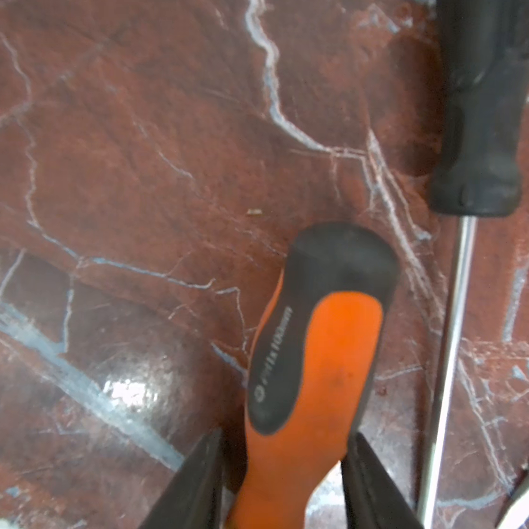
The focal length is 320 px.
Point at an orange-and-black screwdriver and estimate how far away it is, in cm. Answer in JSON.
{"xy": [322, 321], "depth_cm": 7.0}
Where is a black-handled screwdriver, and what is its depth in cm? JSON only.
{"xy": [492, 21], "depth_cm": 6.9}
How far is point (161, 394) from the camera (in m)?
0.094
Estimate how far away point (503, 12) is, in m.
0.068
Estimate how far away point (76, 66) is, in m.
0.080
